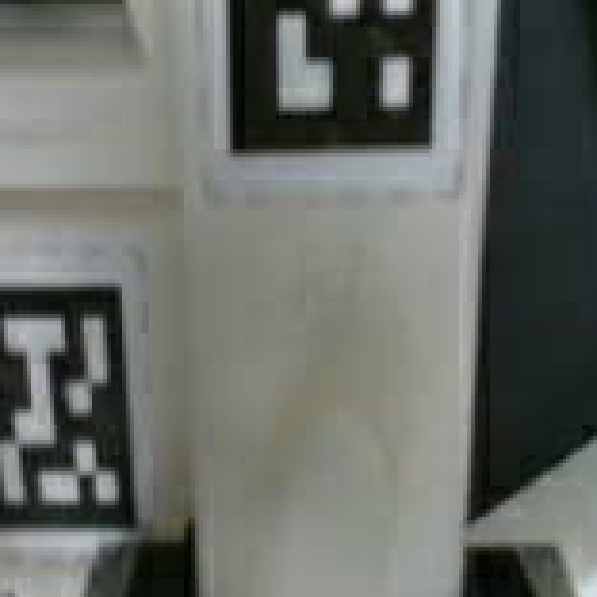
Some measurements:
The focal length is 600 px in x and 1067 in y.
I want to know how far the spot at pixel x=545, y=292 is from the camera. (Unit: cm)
About 17.9 centimeters
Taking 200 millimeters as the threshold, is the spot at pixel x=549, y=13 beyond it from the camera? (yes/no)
No
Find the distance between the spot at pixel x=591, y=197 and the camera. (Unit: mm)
About 172 millimeters
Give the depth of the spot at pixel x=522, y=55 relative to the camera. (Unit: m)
About 0.164 meters
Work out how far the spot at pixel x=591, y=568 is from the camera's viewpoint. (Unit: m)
About 0.166 meters
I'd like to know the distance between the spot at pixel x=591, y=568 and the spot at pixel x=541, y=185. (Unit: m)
About 0.060 meters
